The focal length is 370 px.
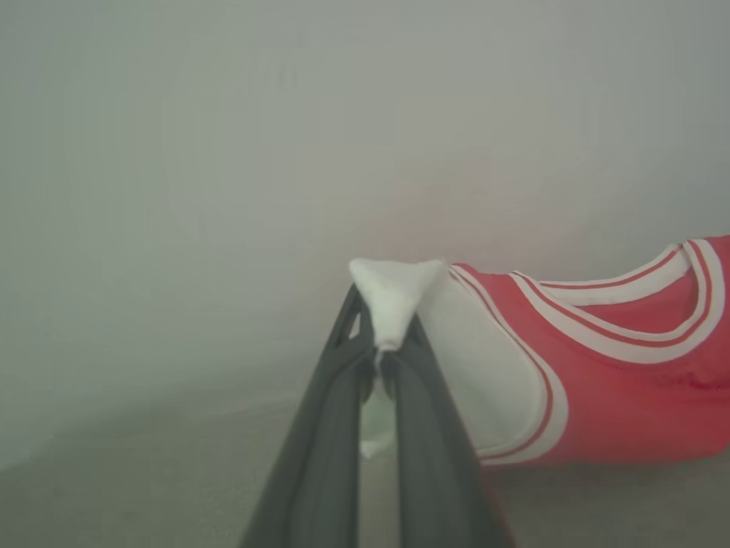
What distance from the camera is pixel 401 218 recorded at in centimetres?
44.7

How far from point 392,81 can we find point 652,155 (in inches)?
13.51

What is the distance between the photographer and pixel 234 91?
369 millimetres

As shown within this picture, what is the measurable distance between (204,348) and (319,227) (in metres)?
0.238

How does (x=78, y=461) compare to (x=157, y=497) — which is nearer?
(x=157, y=497)

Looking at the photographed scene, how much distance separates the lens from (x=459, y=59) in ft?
1.198

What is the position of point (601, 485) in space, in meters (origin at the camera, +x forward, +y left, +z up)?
(0.232, -0.155, -0.140)

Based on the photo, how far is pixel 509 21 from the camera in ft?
1.152

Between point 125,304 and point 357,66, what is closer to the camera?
point 357,66

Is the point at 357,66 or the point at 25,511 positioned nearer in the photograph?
the point at 25,511

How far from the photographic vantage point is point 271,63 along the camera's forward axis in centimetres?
35.9

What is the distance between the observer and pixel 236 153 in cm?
39.8

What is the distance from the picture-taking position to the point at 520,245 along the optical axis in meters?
0.478

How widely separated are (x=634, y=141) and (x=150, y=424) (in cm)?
60.1

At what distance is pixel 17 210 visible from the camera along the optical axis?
16.27 inches

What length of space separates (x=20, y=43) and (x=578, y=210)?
0.620 meters

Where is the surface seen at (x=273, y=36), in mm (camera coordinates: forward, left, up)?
(347, 86, 225)
